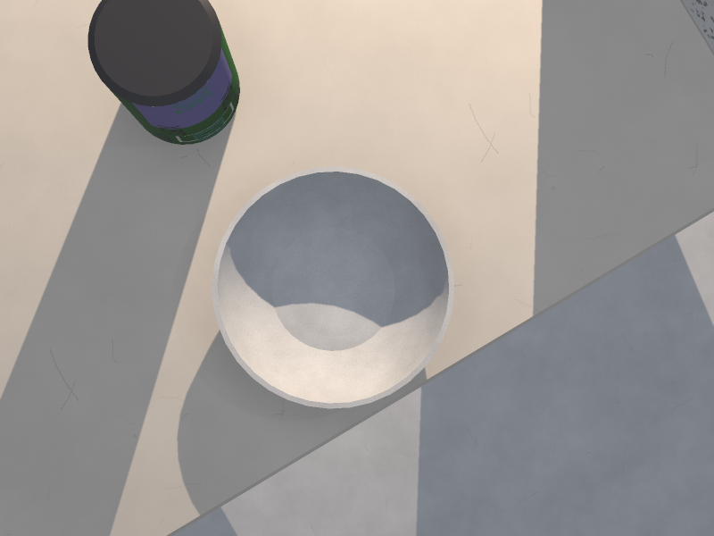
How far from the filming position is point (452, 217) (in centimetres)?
67.8

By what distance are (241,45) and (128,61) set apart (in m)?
0.136

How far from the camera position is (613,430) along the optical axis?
1.467 metres

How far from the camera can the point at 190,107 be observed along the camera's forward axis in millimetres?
581

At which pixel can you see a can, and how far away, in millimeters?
(166, 65), 556 millimeters

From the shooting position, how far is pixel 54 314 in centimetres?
66.9

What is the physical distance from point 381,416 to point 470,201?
81.7 cm

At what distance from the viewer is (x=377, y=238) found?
66.9 cm

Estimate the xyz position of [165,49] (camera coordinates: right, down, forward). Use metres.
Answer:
(-0.094, -0.107, 0.556)

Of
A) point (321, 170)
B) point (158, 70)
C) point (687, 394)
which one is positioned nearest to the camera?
point (158, 70)

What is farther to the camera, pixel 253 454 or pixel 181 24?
pixel 253 454

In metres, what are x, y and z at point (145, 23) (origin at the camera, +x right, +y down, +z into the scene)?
(-0.104, -0.120, 0.557)

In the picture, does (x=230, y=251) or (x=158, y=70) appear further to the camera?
(x=230, y=251)

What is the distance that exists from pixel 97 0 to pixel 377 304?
0.812 feet

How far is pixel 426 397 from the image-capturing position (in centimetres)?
146.4

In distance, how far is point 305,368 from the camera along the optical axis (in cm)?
65.7

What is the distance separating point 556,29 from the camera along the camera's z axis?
68.6 cm
